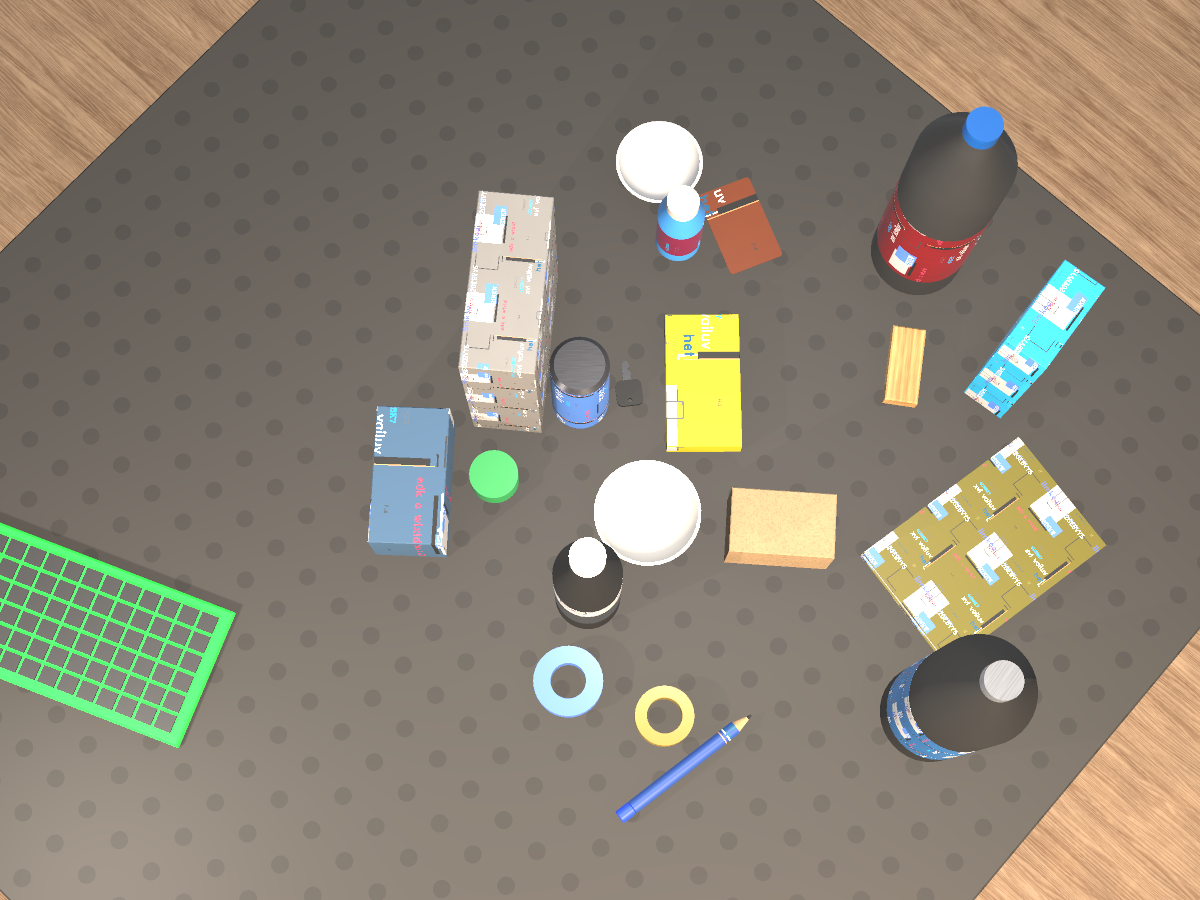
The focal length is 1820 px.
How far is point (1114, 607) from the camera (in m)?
1.676
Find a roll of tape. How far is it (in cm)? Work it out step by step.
Location: (673, 697)
Edges: (664, 686), (664, 746)
Apparent span = 746 - 686 = 60 px
Actual span ~ 5.3 cm
Depth = focal length * actual span / apparent span = 1820 * 5.3 / 60 = 160.8 cm
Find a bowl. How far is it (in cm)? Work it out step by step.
Location: (658, 160)
Edges: (619, 177), (696, 143)
Apparent span = sqrt((696 - 619)**2 + (177 - 143)**2) = 84 px
Actual span ~ 8.1 cm
Depth = focal length * actual span / apparent span = 1820 * 8.1 / 84 = 175.5 cm
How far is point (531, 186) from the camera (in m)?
1.762
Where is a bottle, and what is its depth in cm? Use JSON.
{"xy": [680, 224], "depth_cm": 166.3}
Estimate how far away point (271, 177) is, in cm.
176.3
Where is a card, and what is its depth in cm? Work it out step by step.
Location: (740, 225)
Edges: (722, 186), (756, 264)
Apparent span = sqrt((756 - 722)**2 + (264 - 186)**2) = 85 px
Actual span ~ 8.4 cm
Depth = focal length * actual span / apparent span = 1820 * 8.4 / 85 = 179.9 cm
